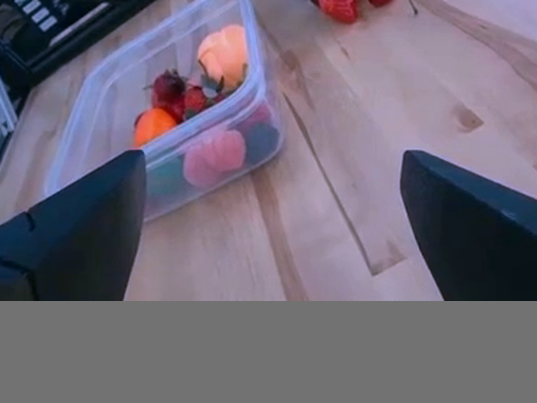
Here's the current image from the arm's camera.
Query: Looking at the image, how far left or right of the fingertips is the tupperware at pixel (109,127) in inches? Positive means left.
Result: +5.2
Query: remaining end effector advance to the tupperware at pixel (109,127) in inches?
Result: 11.2
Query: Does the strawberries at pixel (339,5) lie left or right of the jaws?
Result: right
